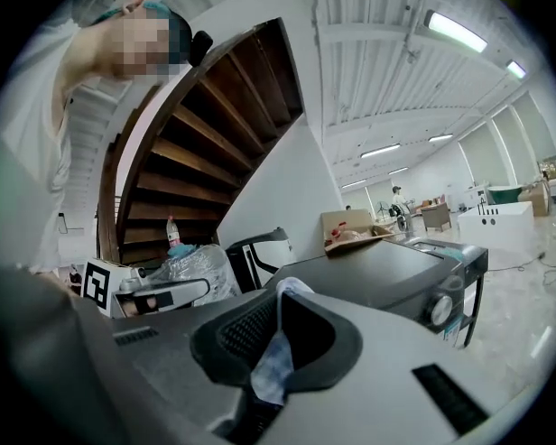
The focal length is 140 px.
Q: I want to know how far the machine at (393,264) is from the camera.
A: 1.5 feet
B: 1.0 feet
A: B
Q: depth check: pixel (372,122) vs pixel (375,143), which is farther
A: pixel (372,122)
B: pixel (375,143)
A: B
Q: From where the camera stands, is pixel (321,208) or pixel (180,151) closer?
A: pixel (321,208)
B: pixel (180,151)
A: B
Q: I need to know if pixel (380,302) is closer than 0.34 feet to the camera.
A: No
B: Yes
A: A
Q: what is distance of pixel (307,270) to the camera
A: 2.9 feet
B: 1.9 feet
A: B
